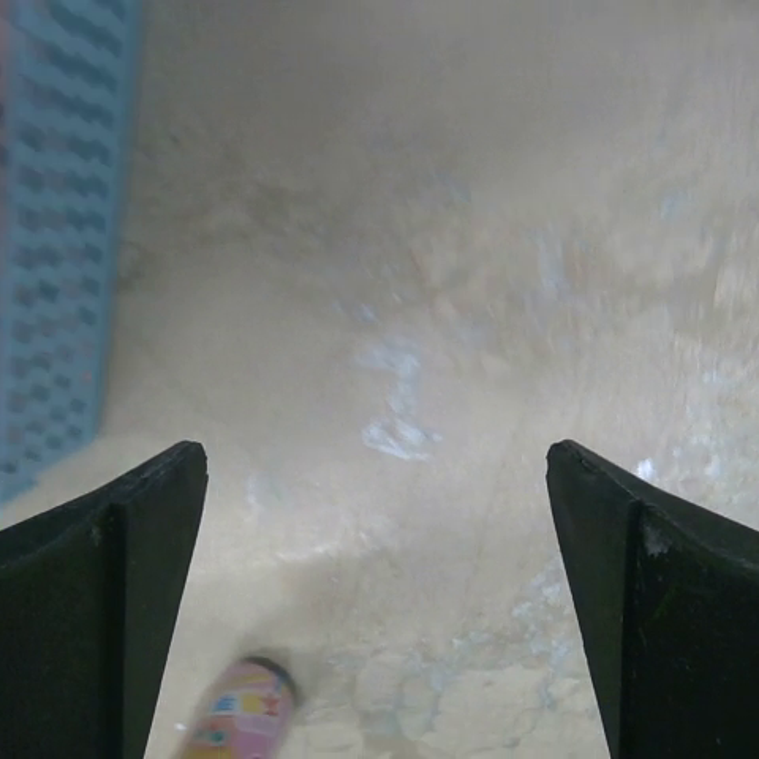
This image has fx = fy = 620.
Where along the depth axis is the blue basket at pixel <73, 48>, counting from the camera in cm?
23.6 cm

To grab the blue basket at pixel <73, 48>, do I steer left or right?
Left

